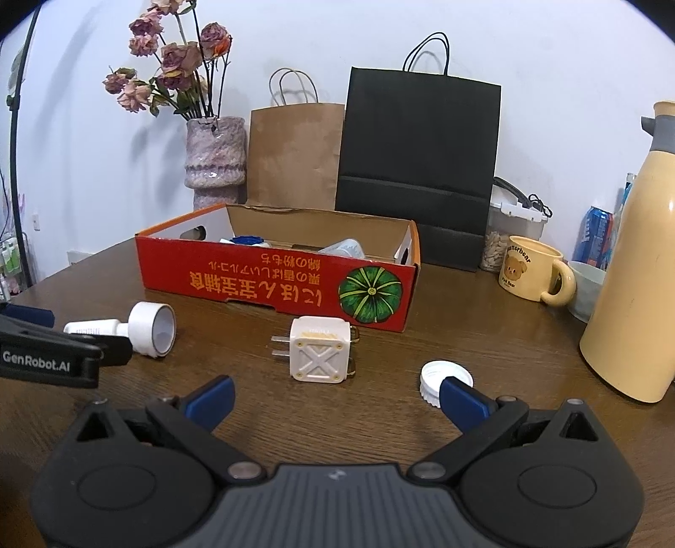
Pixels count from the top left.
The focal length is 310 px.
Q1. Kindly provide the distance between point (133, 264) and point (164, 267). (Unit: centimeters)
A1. Close to 16.6 cm.

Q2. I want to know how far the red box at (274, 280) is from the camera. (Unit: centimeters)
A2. Close to 30.7 cm.

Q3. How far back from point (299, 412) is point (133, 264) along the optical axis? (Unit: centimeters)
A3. Point (133, 264) sits 22.9 cm further back.

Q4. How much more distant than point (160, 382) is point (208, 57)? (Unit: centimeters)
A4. Point (208, 57) is 17.4 cm farther back.

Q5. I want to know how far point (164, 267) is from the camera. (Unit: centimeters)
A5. Around 33.0 cm.

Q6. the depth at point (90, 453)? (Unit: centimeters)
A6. That's 4.8 cm.

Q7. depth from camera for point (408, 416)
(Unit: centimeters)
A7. Approximately 20.7 cm.

